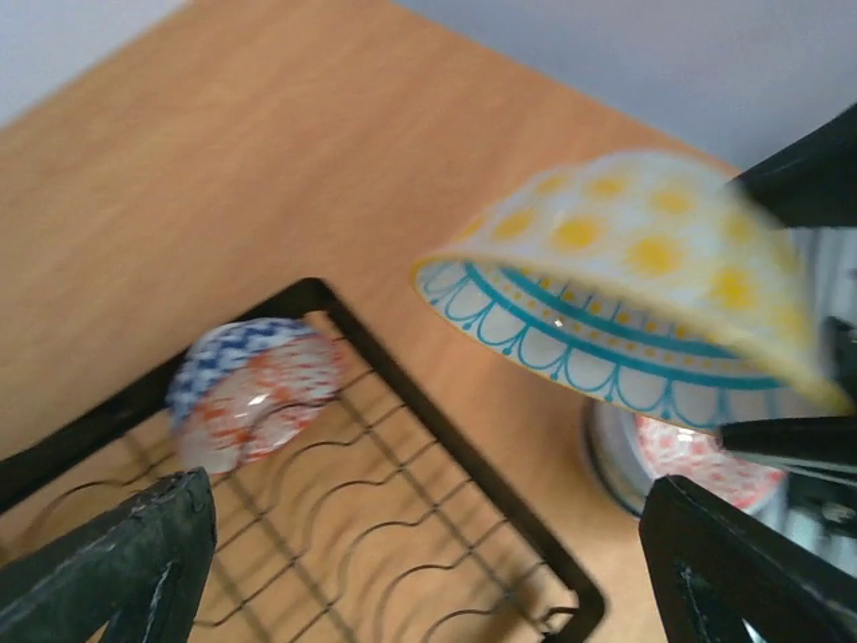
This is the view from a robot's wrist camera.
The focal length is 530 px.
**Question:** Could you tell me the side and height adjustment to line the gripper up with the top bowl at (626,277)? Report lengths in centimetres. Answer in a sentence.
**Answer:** Getting the TCP in line with the top bowl at (626,277) takes 3.6 cm to the right and 3.6 cm up.

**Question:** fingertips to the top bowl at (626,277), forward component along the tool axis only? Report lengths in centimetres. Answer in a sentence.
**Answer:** The along-axis distance from the fingertips to the top bowl at (626,277) works out to 2.0 cm.

